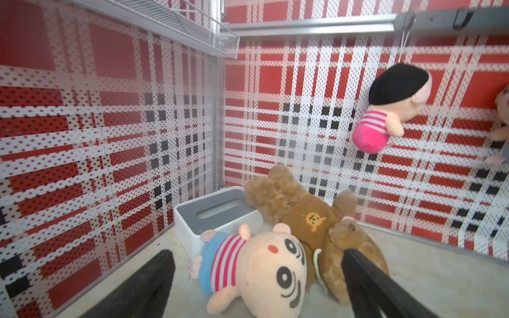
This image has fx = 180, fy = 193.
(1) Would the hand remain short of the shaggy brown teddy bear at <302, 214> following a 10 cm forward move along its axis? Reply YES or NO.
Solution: YES.
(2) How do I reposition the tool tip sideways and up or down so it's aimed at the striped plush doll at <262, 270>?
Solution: Right by 0.6 cm and down by 13.9 cm.
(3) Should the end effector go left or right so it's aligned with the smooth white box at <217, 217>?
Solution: Left.
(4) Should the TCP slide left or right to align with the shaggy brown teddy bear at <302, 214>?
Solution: Right.
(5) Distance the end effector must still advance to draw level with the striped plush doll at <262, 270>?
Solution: 8.3 cm.
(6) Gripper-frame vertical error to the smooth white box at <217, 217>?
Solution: Down by 18.8 cm.
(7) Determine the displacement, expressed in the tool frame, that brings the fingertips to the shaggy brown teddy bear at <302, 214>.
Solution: Right by 9.3 cm, down by 17.3 cm and forward by 21.3 cm.
